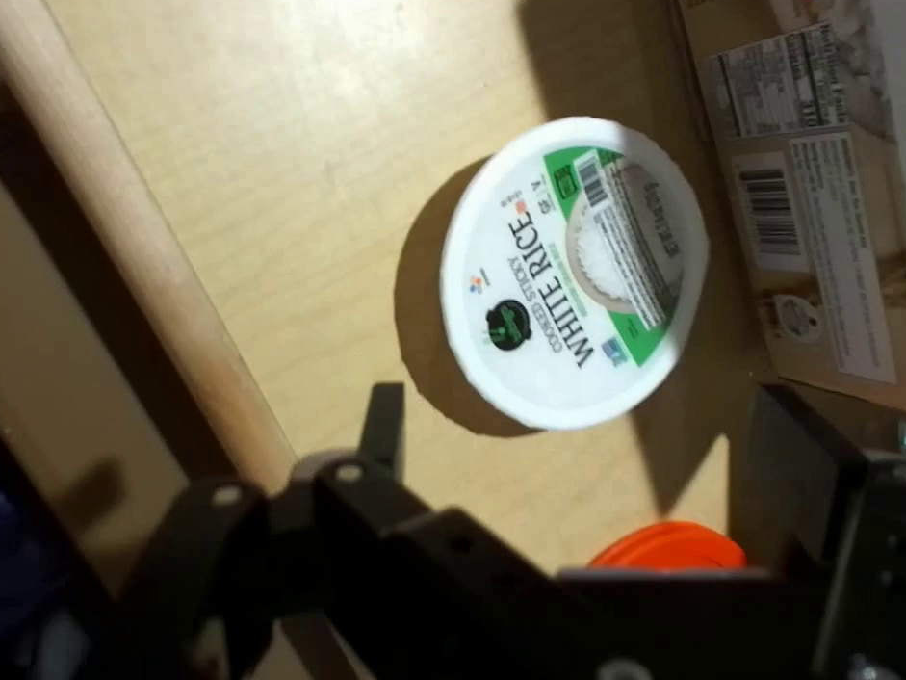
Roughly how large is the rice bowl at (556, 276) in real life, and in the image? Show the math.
Physical span: about 13.9 cm
Edge pixels: (533, 426), (609, 120)
Span in the image = sqrt((609 - 533)^2 + (426 - 120)^2) = 315 px
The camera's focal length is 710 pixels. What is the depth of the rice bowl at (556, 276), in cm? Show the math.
Depth = focal length * physical span / span in the image = 710 * 13.9 / 315 = 31.3 cm
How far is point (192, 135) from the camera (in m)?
0.272
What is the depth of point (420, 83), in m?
0.301
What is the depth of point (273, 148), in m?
0.284
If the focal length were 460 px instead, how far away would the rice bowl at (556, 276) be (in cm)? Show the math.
Depth = focal length * physical span / span in the image = 460 * 13.9 / 315 = 20.3 cm
